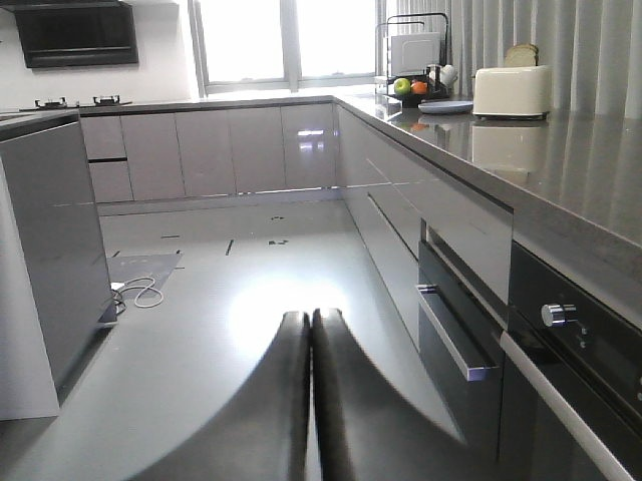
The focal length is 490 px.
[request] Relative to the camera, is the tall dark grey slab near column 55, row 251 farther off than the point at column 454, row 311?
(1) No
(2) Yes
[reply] 2
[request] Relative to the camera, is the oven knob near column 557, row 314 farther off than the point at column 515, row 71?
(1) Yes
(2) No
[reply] 2
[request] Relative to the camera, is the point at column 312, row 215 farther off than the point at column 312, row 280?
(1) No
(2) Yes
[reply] 2
